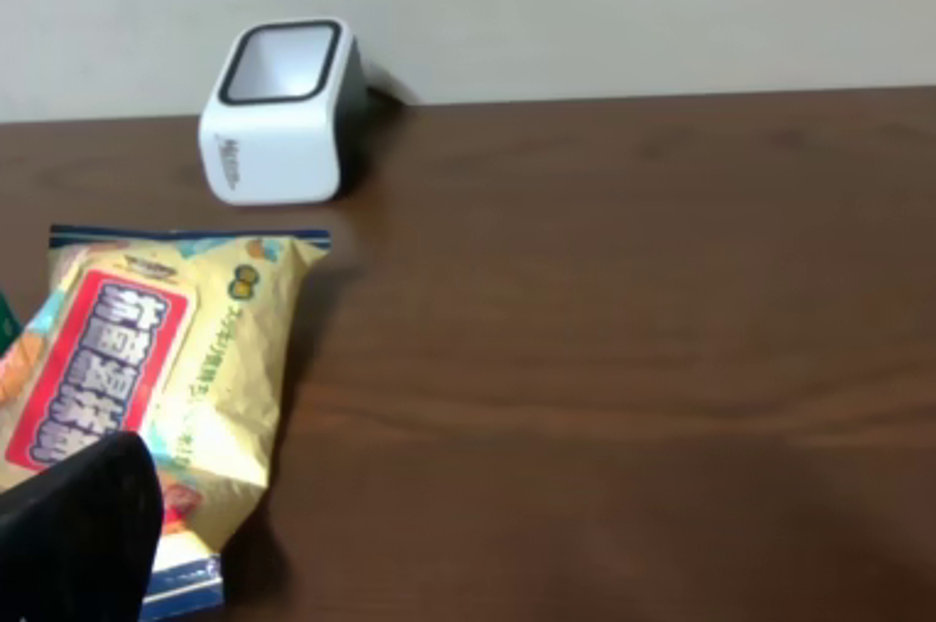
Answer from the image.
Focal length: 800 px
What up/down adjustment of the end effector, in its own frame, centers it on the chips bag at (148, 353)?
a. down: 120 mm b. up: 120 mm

a. down: 120 mm

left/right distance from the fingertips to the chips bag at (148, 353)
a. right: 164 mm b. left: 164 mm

b. left: 164 mm

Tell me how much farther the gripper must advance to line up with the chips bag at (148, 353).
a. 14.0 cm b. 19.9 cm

b. 19.9 cm

